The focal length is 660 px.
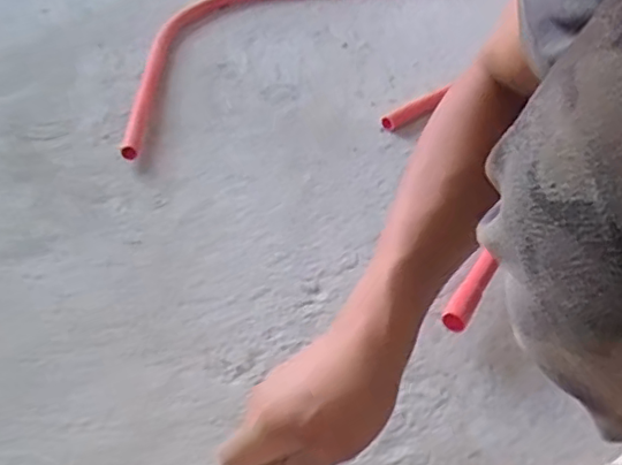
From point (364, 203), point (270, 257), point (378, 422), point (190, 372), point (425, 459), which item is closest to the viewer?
point (378, 422)

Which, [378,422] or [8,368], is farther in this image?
[8,368]

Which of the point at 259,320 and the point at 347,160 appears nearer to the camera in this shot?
the point at 259,320

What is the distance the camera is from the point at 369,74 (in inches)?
38.64

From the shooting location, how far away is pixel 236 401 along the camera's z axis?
554mm

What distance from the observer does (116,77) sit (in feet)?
3.134

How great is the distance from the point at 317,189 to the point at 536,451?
379 mm

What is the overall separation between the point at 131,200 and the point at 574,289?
2.103 feet

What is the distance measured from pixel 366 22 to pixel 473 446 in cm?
78.9

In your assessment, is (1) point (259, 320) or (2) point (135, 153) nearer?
(1) point (259, 320)

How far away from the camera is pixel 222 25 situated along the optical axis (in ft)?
3.560

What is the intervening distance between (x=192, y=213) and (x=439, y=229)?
1.172ft

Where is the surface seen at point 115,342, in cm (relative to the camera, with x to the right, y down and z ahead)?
(-17.1, 9.6, 59.1)

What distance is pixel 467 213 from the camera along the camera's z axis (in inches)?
17.62

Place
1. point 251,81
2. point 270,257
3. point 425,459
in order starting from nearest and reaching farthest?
point 425,459 < point 270,257 < point 251,81

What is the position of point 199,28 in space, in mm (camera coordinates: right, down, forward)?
(-178, -328, 1066)

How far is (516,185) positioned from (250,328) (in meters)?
0.464

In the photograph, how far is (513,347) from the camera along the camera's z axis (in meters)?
0.611

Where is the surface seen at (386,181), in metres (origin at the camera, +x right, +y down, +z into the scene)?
(0.090, -0.061, 0.788)

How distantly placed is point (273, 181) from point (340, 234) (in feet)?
0.383

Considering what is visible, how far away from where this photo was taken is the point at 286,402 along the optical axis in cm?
41.9

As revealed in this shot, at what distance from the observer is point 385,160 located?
2.694ft

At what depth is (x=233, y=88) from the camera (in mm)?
937
